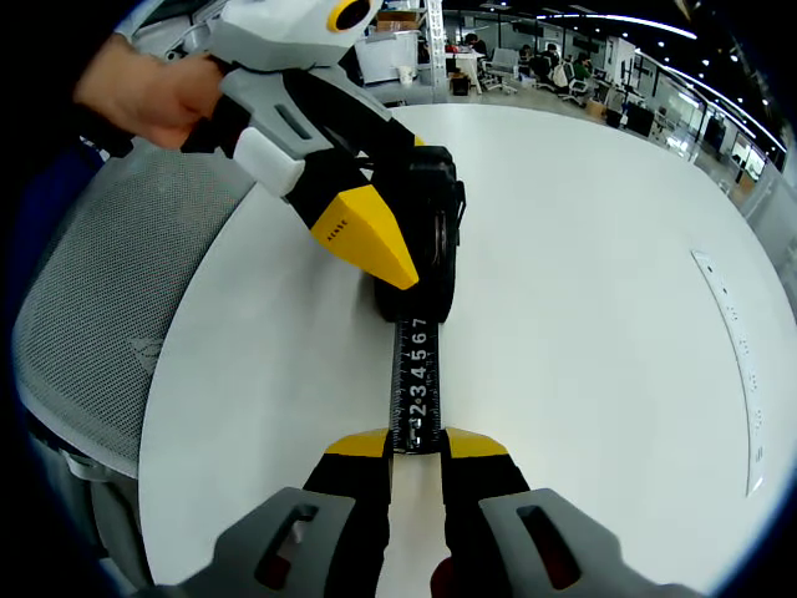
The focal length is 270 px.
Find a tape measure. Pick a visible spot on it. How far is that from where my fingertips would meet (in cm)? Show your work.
Where the fingertips would meet: pixel (416, 426), depth ≈ 12.5 cm
Tape measure: pixel (416, 358), depth ≈ 13.0 cm
Ahead = object depth - fingertip depth = 13.0 - 12.5 = 0.5 cm
Right of the fingertips ≈ 0.0 cm
Down from the fingertips ≈ -3.6 cm
Straight-line distance = √(ahead² + right² + down²) = √(0.5² + 0.0² + (-3.6)²) = 3.6 cm
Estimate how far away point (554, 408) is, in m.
0.123
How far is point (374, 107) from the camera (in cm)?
13.4
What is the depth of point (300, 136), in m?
0.085
